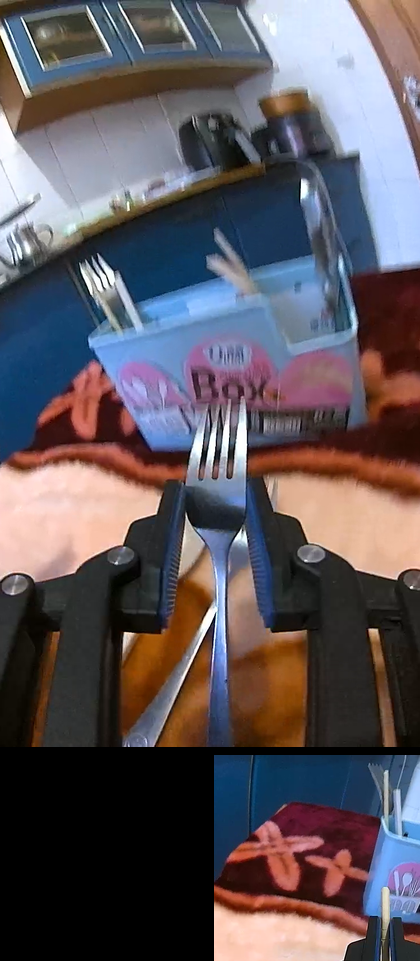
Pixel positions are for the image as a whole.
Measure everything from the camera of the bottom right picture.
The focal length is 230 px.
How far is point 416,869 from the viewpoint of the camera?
0.216 m

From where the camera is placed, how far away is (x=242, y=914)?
24.3cm

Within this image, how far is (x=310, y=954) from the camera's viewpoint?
207mm

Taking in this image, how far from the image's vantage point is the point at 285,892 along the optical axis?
0.929 feet

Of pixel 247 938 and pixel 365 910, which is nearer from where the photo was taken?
pixel 247 938

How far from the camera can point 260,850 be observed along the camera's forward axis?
352mm

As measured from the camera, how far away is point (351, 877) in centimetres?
31.8

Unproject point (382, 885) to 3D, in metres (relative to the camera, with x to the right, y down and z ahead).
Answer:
(0.071, 0.030, 0.239)

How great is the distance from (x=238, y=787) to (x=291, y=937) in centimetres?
53.1

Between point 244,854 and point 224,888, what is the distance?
2.97 inches

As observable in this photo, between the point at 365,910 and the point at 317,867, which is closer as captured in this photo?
the point at 365,910

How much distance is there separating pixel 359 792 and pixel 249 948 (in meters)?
1.015

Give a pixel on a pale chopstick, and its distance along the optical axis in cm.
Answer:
(385, 907), 13.1 cm

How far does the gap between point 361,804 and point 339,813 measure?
0.679 m

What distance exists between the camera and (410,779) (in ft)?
4.679

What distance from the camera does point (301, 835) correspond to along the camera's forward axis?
40.6 cm

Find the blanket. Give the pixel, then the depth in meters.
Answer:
[253,943], 0.212 meters

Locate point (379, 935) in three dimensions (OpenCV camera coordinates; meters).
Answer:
(0.028, 0.037, 0.100)

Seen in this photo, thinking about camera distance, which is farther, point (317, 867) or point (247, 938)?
point (317, 867)
